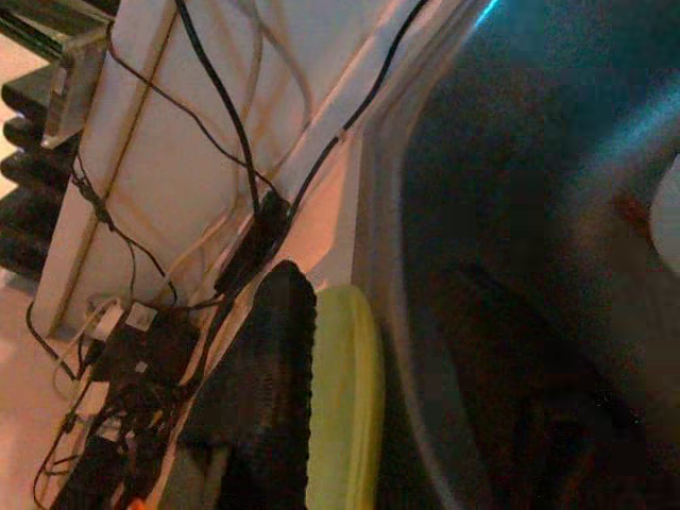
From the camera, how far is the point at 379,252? 23.0 centimetres.
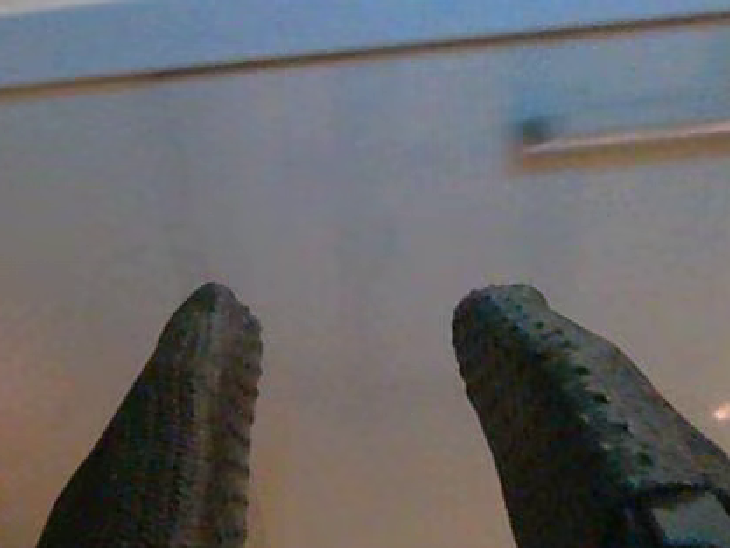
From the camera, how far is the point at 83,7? 33.6 centimetres.
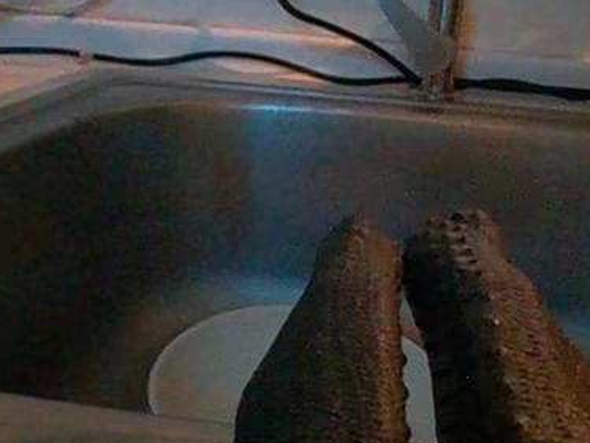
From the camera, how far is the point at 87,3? 56.2 centimetres.
